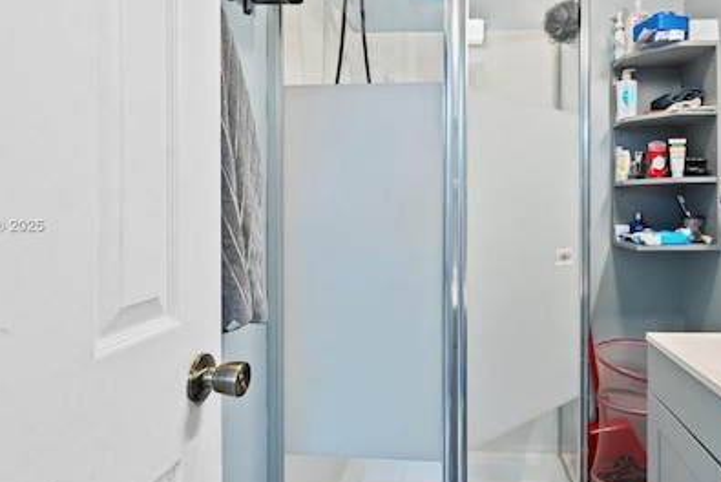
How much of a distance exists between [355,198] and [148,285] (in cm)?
84

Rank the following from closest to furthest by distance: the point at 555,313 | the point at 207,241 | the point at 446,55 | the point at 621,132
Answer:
1. the point at 207,241
2. the point at 446,55
3. the point at 555,313
4. the point at 621,132

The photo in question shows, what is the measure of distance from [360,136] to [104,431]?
100 cm

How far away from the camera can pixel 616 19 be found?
2.12 m

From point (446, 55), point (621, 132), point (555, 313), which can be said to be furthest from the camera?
point (621, 132)

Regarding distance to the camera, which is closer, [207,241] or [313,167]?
[207,241]

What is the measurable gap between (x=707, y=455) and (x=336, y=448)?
86cm

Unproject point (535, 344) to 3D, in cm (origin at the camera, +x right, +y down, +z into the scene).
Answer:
(53, 31, 155)

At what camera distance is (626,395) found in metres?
2.12

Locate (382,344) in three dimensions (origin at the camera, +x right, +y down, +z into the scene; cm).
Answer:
(6, 27, 137)

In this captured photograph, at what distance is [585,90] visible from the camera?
5.50 feet

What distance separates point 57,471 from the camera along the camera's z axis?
424 millimetres

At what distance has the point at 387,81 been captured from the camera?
1355 millimetres

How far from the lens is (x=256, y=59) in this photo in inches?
50.2

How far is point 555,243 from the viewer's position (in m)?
1.58

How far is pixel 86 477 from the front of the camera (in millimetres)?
454

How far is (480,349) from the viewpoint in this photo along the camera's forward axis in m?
1.41

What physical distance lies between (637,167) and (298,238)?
1.53m

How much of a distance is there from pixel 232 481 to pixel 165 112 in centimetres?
91

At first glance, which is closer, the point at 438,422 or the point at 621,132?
the point at 438,422

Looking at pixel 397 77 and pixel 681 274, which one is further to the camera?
pixel 681 274

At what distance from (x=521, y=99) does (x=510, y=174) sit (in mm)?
231

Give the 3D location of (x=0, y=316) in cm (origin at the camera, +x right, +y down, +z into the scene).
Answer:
(-24, 5, 38)
